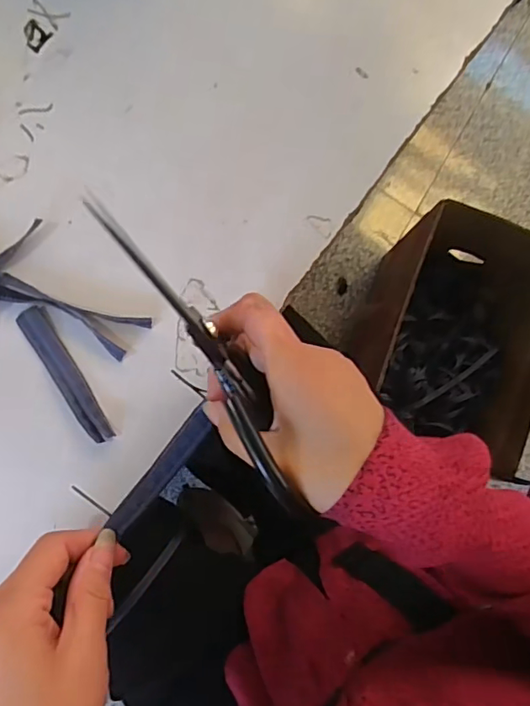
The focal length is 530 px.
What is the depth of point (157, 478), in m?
0.294
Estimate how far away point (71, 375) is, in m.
0.308
